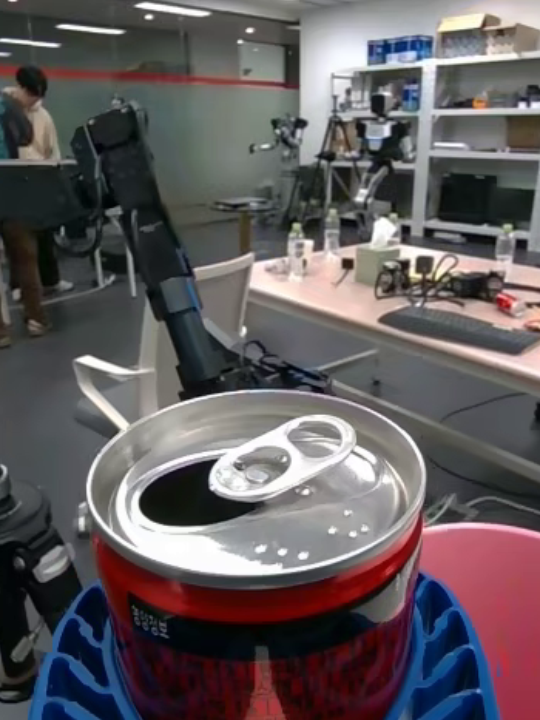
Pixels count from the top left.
the spot at pixel (x=451, y=512) distance from viewpoint - 2.20 m.
additional distance the spot at pixel (x=528, y=153) beyond the spot at pixel (x=367, y=397) - 3.60 m.
farthest of the spot at pixel (x=22, y=221) and the spot at pixel (x=261, y=321) - The spot at pixel (x=261, y=321).
sensor-to-spot at pixel (x=514, y=440) distance - 2.67 m.
the spot at pixel (x=219, y=322) to the spot at pixel (x=22, y=221) straight line - 1.47 m.
the spot at pixel (x=219, y=322) distance from lens - 1.92 m.
